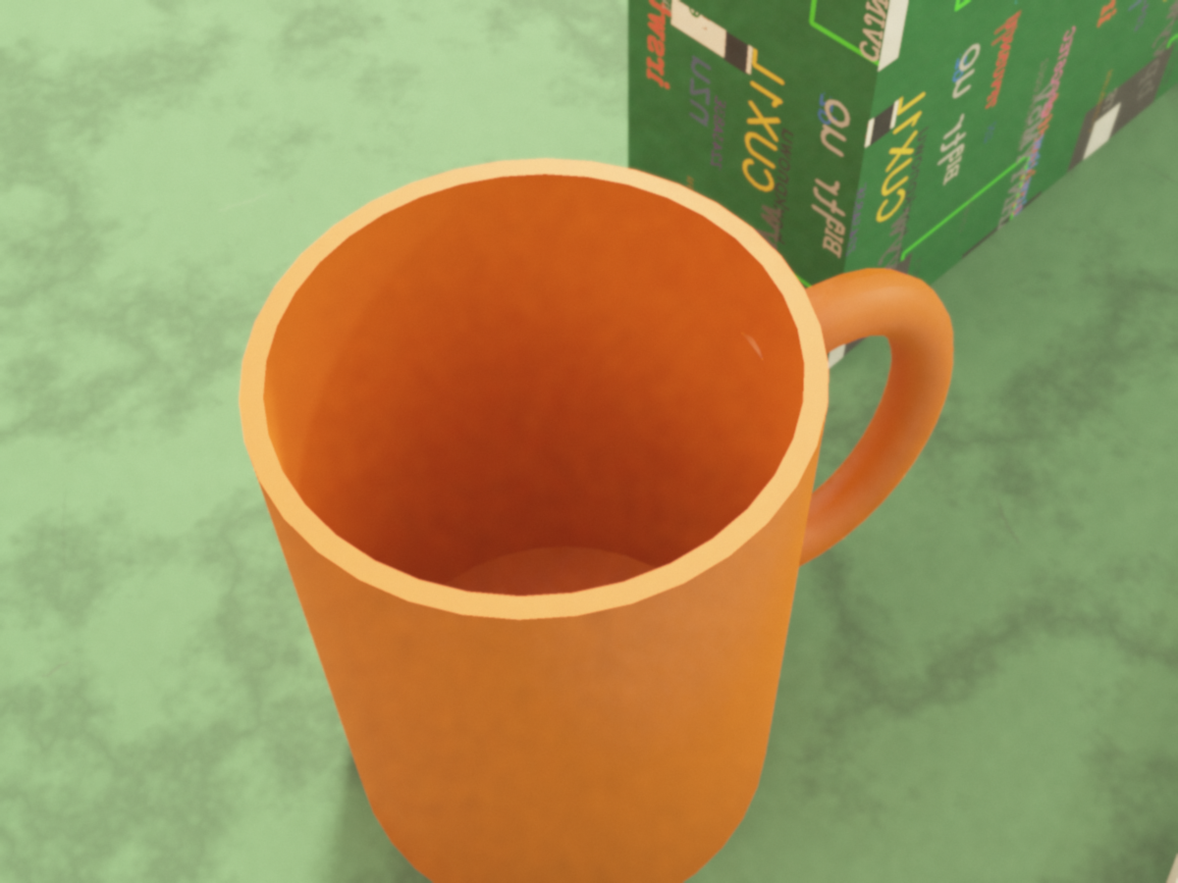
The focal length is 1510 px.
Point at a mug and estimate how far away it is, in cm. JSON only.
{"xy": [560, 462], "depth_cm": 27.2}
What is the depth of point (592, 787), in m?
0.211
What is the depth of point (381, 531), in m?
0.259
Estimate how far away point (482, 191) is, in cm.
21.6
